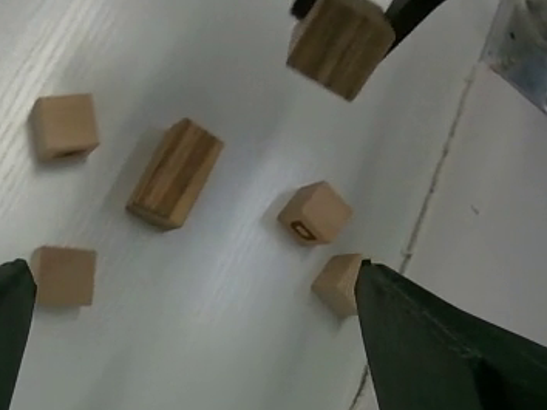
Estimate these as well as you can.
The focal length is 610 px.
<question>Checking: how far is the small cube at (64, 273) from my camera right now?
(1) 514 mm
(2) 316 mm
(3) 194 mm</question>
<answer>(2)</answer>
<question>the wood block at (345, 34) broader than 70 mm
(1) Yes
(2) No</question>
<answer>(2)</answer>
<question>Depth of the wood block at (345, 34) from the viewer?
(1) 22 mm
(2) 219 mm
(3) 101 mm
(4) 47 mm</question>
<answer>(2)</answer>
